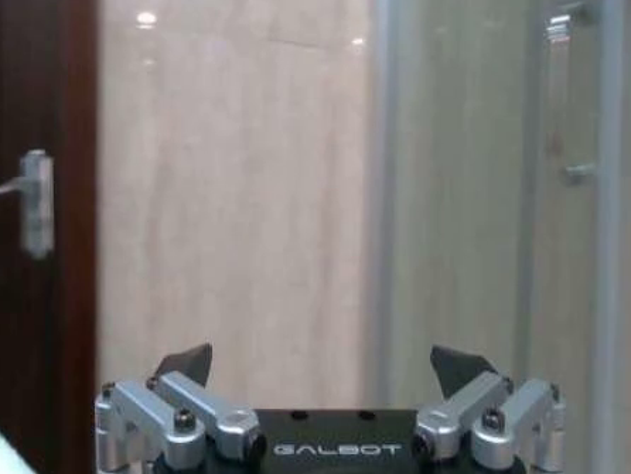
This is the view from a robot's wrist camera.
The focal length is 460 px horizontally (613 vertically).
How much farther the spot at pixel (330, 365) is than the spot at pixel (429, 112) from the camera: 12 centimetres.
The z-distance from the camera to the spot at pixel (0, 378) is 80 centimetres.
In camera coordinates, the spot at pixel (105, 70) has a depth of 73 centimetres.
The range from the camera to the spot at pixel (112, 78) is 73 centimetres.
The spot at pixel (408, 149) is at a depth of 82 centimetres.
